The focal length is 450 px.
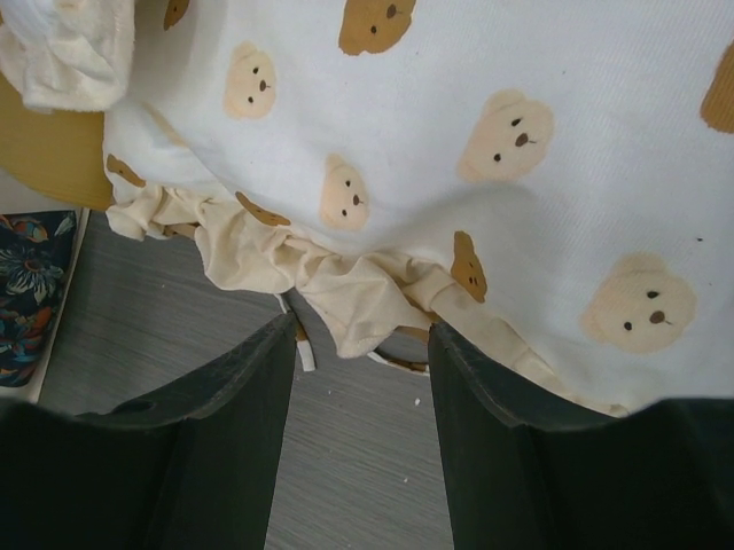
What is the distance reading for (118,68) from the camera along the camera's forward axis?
220 mm

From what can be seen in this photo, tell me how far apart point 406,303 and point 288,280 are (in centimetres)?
9.0

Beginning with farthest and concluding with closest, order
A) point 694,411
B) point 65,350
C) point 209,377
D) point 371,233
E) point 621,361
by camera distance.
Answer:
point 65,350 → point 371,233 → point 621,361 → point 209,377 → point 694,411

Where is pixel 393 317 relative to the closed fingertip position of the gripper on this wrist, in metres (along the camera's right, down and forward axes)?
(0.016, 0.005, 0.088)

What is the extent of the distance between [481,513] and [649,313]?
0.378 feet

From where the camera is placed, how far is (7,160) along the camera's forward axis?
32.1 centimetres

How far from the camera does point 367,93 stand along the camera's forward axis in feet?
0.64

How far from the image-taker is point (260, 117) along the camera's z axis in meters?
0.23

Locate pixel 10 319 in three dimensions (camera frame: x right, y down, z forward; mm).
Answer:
(-389, 49, 483)

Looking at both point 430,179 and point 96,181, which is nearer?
point 430,179

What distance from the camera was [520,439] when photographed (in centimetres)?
6.1

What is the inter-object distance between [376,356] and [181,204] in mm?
194

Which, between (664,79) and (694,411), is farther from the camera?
(664,79)

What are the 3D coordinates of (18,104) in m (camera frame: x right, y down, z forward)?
(-0.249, -0.121, 0.317)

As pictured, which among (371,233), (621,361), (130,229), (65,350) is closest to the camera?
(621,361)

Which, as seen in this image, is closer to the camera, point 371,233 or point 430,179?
point 430,179

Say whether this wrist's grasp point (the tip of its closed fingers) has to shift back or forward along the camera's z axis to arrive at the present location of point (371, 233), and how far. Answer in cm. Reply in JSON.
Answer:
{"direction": "forward", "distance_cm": 6.9}

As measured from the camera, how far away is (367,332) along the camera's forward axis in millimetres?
242

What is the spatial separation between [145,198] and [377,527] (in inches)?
12.47

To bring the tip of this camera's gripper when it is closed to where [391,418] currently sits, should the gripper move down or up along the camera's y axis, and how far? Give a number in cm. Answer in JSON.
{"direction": "down", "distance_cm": 9.8}

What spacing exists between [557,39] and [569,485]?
158 mm

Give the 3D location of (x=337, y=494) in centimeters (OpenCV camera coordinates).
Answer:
(-2.6, 18.5, 37.6)

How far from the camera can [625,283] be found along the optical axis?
0.526ft

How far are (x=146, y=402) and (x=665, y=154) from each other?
16.4cm

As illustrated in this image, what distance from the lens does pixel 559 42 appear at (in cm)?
15.8

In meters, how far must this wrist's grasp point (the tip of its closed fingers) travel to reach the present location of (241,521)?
0.07

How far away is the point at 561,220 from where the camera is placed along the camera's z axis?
16.1 cm
